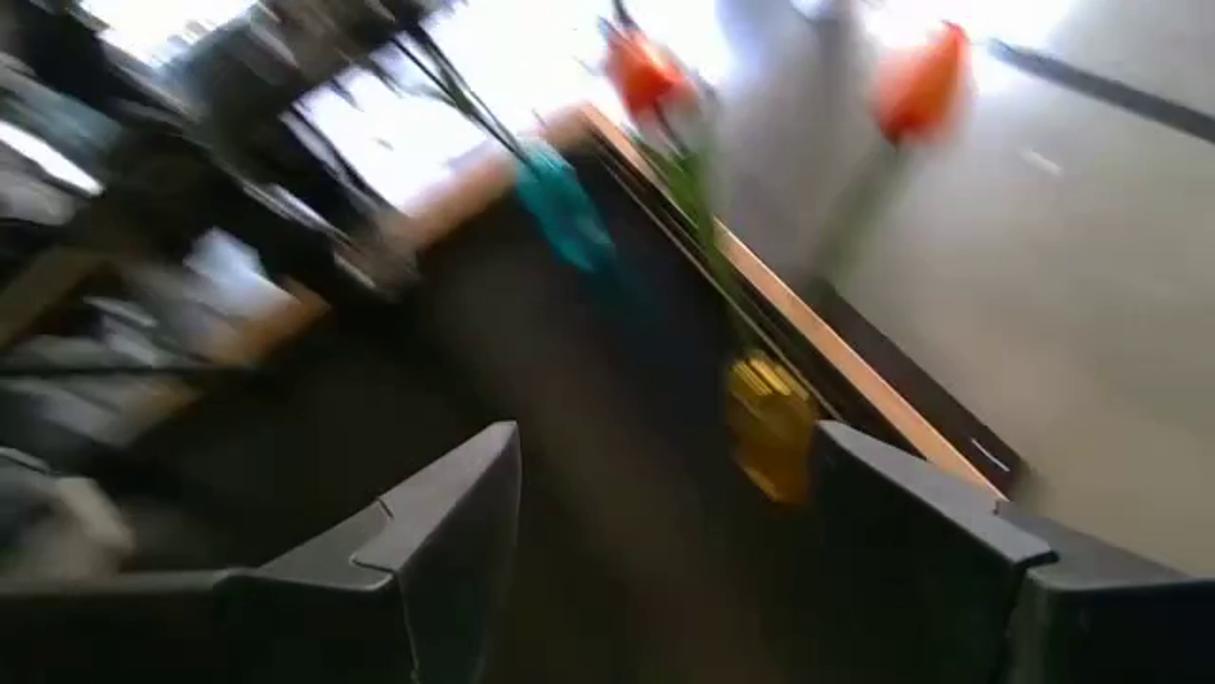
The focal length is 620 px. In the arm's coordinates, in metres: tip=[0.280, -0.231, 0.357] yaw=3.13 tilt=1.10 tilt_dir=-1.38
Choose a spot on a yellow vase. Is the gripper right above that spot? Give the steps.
Yellow vase: pixel (771, 428)
Going straight down, the gripper lands: below the image
Offset right in the image ≈ -0.008 m
Offset up in the image ≈ 0.156 m
Image right, in the arm's axes = (cos(yaw), sin(yaw)) = (cos(3.13), sin(3.13)) = (-1.000, 0.012)
Image up, in the arm's axes = (-sin(yaw), cos(yaw)) = (-0.012, -1.000)
Move = offset right × image right + offset up × image up = -0.008 × (-1.000, 0.012) + 0.156 × (-0.012, -1.000) = (0.006, -0.156) m
Goal = tip + move = (0.280, -0.231) + (0.006, -0.156) = (0.286, -0.387) m
Distance to move = √(0.006² + (-0.156)²) = 0.156 m
Lined up (within 0.02 m)? 0.156 ≥ 0.02, so no
